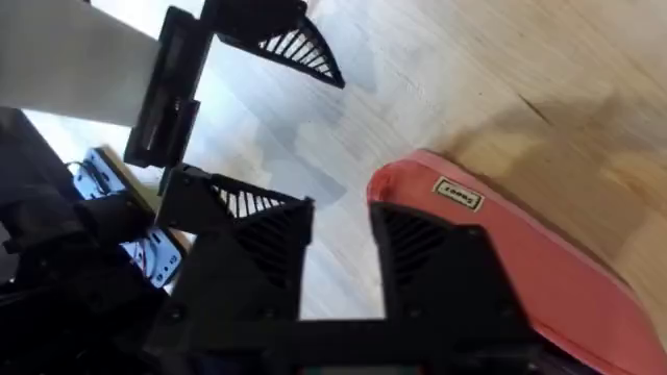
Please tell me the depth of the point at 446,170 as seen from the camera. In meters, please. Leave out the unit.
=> 0.300
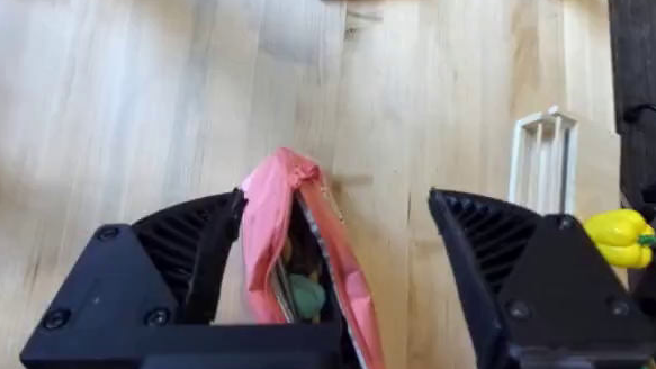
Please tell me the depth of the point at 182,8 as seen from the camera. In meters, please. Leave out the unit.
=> 0.408
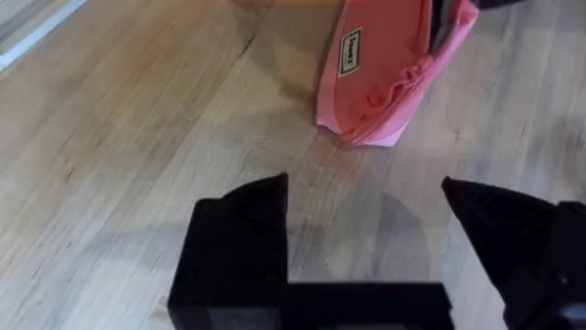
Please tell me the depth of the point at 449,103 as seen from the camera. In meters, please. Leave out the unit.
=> 0.331
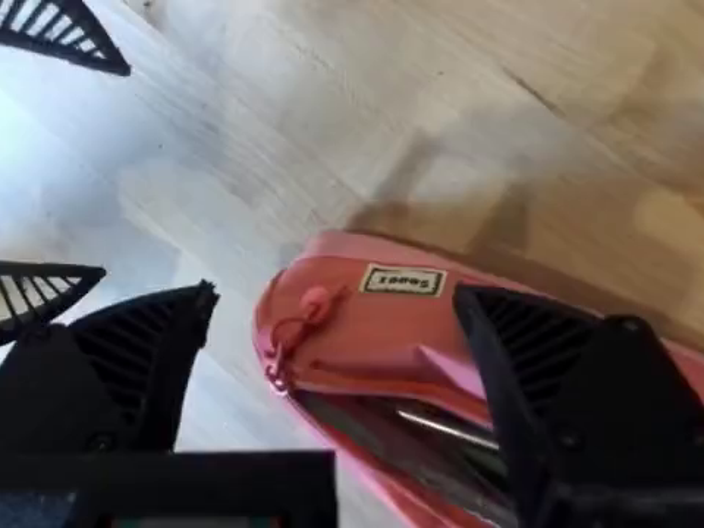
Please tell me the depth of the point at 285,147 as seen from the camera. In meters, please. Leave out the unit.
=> 0.286
